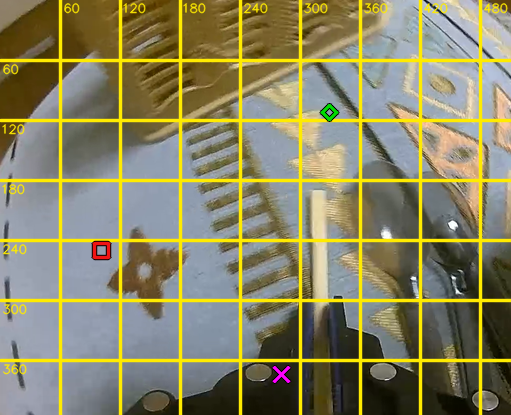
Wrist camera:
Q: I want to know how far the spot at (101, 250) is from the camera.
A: 15.5 cm
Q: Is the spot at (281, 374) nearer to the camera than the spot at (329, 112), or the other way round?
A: the spot at (281, 374)
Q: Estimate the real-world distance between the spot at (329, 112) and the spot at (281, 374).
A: 13.7 cm
